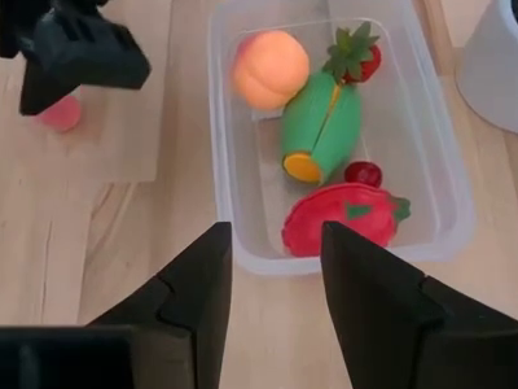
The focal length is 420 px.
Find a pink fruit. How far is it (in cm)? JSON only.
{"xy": [60, 114], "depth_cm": 31.7}
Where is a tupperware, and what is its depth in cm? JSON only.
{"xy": [421, 161], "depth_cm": 23.1}
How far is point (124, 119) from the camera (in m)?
0.330
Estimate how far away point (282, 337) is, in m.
0.260
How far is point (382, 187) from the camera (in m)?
0.289
